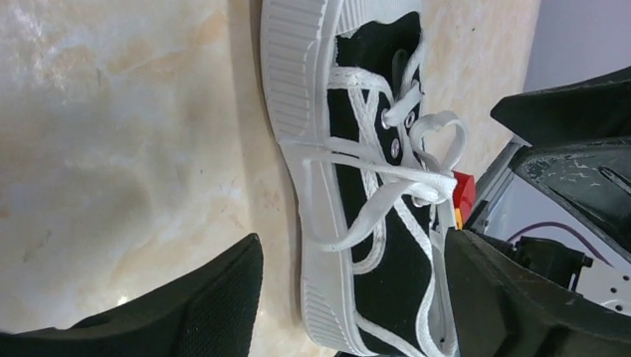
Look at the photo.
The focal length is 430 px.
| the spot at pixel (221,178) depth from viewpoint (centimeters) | 18.4 |
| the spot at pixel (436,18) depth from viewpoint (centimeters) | 31.6 |
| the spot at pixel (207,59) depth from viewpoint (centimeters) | 16.2 |
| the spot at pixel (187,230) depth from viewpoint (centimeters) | 17.7 |
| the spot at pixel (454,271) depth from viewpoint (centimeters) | 12.8 |
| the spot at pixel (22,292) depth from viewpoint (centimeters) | 13.2 |
